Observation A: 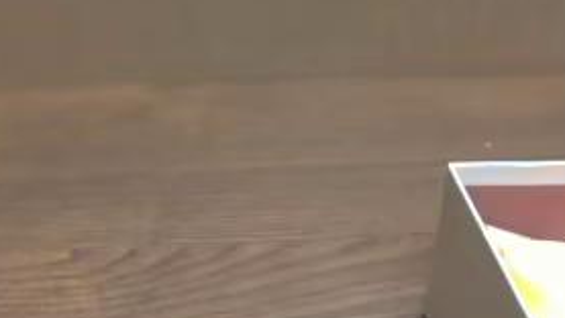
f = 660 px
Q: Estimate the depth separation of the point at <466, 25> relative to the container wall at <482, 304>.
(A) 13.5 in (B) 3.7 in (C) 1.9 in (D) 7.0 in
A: A
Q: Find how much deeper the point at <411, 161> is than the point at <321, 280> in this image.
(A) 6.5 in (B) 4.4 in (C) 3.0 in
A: B
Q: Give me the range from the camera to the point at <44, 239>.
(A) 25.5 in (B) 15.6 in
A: B
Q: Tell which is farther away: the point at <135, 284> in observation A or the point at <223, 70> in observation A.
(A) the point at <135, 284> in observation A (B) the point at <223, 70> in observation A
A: B
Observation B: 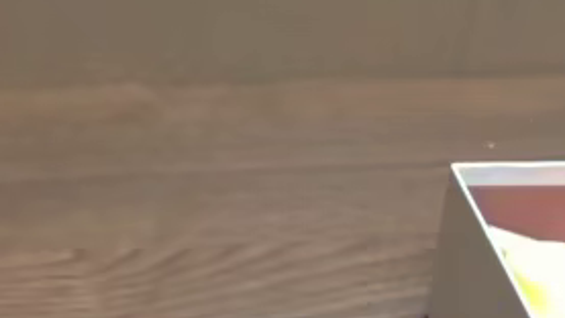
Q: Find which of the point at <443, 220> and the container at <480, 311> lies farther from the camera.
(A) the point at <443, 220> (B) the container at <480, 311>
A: A
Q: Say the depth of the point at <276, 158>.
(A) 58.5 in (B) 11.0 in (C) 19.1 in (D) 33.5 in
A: C
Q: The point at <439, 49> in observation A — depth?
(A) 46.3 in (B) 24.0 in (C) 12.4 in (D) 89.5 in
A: B
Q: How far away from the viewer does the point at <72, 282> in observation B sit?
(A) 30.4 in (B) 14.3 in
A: B
